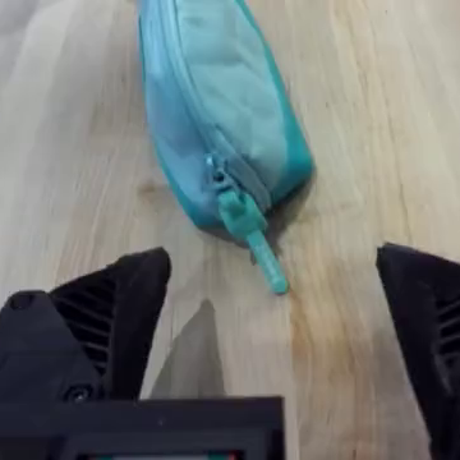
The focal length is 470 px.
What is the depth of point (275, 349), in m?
0.22
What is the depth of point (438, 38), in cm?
29.4
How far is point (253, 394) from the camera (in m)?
0.21
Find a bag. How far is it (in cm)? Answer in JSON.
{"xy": [226, 132], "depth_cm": 20.5}
